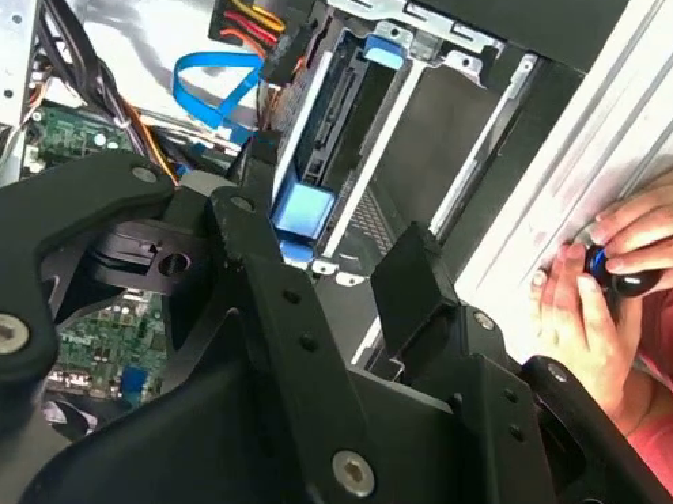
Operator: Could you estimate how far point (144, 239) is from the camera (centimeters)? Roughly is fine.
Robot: Roughly 11 cm.
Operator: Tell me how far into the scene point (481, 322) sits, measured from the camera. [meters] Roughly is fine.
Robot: Around 0.13 m.
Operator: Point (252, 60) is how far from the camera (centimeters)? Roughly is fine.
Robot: Estimated at 27 cm.
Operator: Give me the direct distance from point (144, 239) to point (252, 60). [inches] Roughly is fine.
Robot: Approximately 8 in.
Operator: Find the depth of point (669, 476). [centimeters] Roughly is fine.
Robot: 68 cm.
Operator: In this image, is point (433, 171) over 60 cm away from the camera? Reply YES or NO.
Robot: NO
